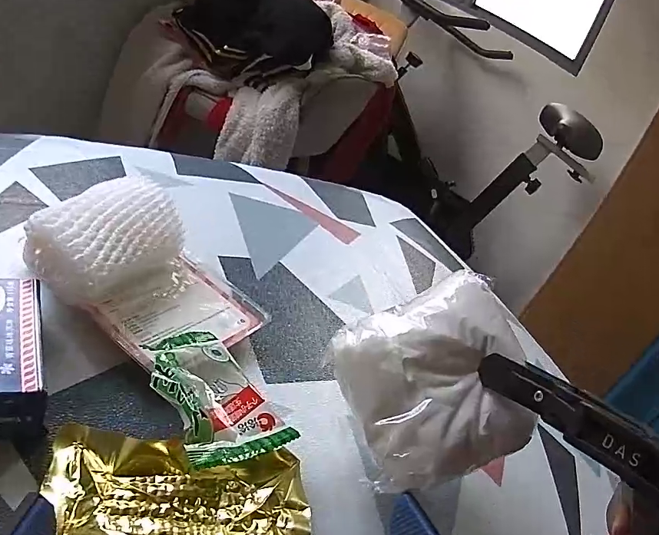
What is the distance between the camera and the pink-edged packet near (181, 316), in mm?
294 millimeters from the camera.
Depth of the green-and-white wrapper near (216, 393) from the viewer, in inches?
9.3 inches.
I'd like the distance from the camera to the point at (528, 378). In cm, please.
Its depth is about 22.8 centimeters.
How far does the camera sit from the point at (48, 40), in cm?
92.6 centimeters, roughly.
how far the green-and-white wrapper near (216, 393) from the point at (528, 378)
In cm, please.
Straight line: 16.6 centimeters.
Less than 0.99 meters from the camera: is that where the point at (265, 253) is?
yes
